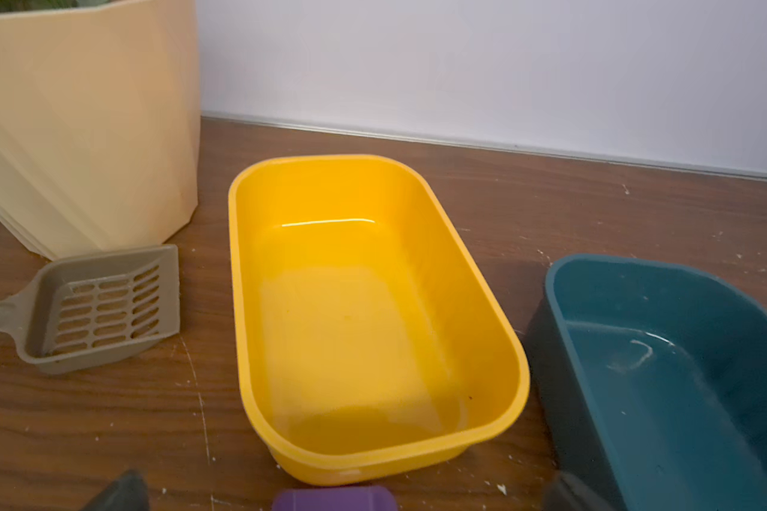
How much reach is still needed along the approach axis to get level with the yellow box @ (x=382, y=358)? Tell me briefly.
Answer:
Roughly 16.3 cm.
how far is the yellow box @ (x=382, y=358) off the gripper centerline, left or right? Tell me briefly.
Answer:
About 3.2 cm to the right, I think.
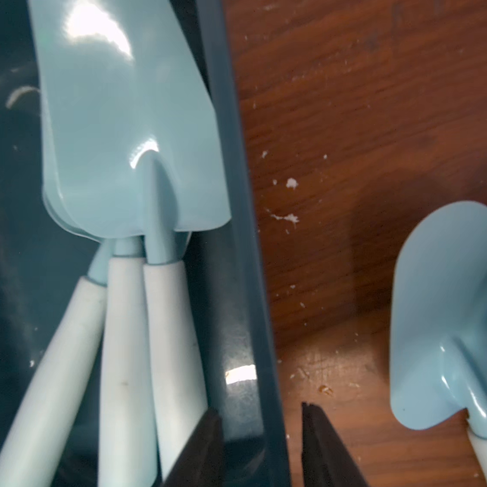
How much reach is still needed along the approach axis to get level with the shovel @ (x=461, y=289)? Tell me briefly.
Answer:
Roughly 4.8 cm.
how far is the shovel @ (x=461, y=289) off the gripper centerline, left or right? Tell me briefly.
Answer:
About 9.2 cm to the right, I think.
